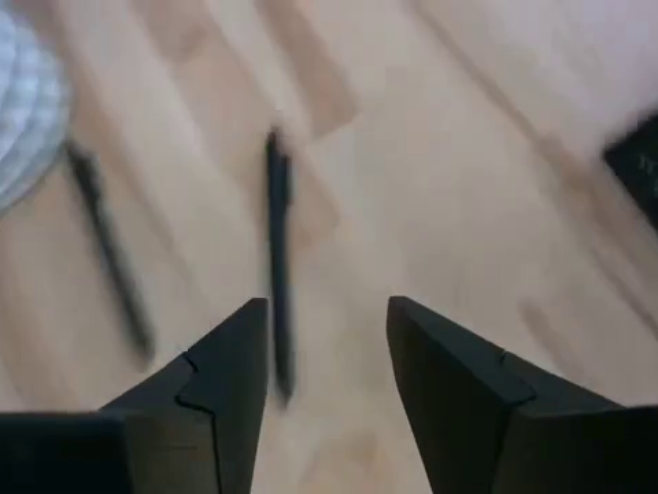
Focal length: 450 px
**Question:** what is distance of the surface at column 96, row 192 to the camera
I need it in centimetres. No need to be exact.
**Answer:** 25 centimetres.

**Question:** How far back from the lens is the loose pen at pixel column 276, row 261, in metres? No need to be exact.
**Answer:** 0.23 metres.

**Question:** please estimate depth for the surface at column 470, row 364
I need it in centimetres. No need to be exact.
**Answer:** 7 centimetres.

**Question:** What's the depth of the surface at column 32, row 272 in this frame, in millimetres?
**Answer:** 248 millimetres.

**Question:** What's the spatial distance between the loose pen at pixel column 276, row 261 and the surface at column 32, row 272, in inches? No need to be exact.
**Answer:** 6 inches.

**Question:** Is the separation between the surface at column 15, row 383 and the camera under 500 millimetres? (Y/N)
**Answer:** Y.

